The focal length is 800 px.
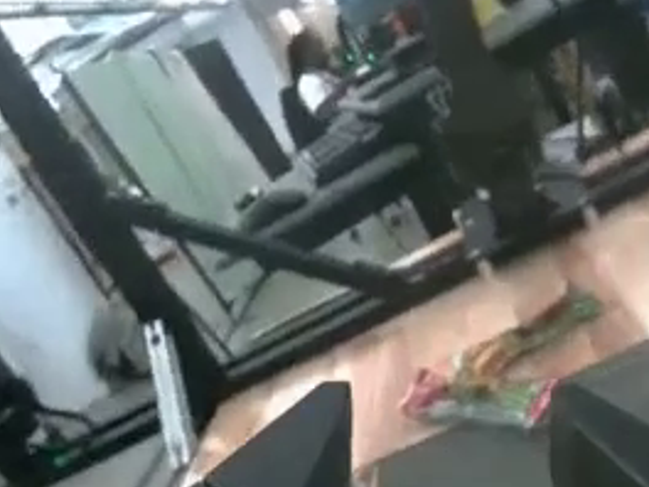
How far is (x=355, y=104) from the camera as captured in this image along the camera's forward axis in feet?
4.678

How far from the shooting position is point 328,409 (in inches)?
3.76

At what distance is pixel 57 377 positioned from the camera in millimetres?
4758

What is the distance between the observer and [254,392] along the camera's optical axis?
2.675 feet

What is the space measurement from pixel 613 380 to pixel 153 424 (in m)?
0.539

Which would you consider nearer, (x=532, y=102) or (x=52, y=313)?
(x=532, y=102)

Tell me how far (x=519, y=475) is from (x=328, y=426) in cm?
37.7

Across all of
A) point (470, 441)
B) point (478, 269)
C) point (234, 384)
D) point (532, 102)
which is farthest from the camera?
point (234, 384)

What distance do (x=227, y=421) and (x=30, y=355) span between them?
4.219 meters

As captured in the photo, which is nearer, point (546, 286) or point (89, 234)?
point (546, 286)

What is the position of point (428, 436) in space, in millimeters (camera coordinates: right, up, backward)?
(71, -129, -528)

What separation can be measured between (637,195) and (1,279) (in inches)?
177.44

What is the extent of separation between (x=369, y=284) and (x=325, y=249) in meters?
0.485

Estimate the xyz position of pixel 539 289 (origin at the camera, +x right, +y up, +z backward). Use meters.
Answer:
(0.179, -0.038, -0.654)

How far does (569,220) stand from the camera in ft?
2.433

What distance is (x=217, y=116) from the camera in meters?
5.024

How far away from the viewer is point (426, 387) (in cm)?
55.3

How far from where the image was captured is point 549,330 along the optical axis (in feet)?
1.848

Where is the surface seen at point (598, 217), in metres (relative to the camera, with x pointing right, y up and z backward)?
(0.255, 0.024, -0.728)

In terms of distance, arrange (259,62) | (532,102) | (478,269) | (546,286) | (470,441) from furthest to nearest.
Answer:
1. (259,62)
2. (478,269)
3. (532,102)
4. (546,286)
5. (470,441)

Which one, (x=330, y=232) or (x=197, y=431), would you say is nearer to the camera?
(x=197, y=431)

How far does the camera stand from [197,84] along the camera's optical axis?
496.8 cm

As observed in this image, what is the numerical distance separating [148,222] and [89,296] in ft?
15.025
